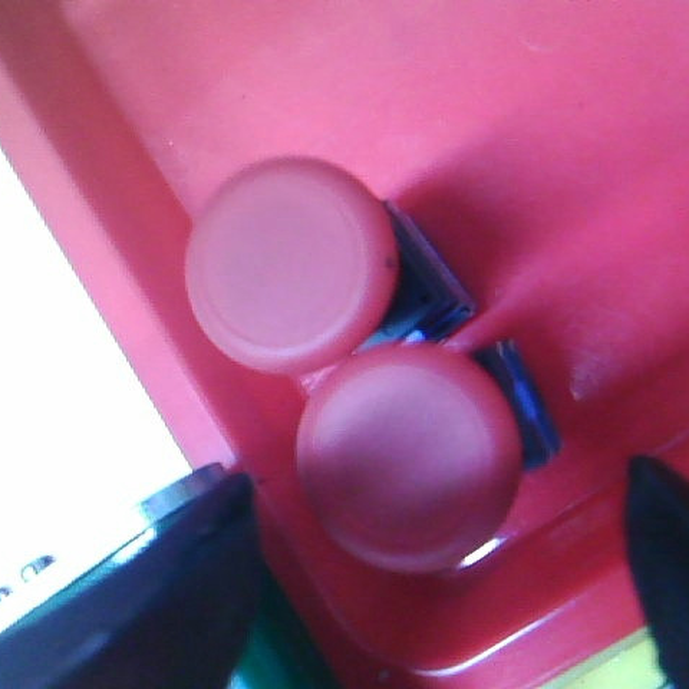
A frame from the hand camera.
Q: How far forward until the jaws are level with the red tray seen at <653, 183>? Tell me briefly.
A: 8.5 cm from the fingertips.
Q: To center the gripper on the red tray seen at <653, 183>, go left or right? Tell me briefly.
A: For the red tray seen at <653, 183>, it's right.
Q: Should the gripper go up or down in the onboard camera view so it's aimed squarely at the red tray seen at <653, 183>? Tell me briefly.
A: Shift up.
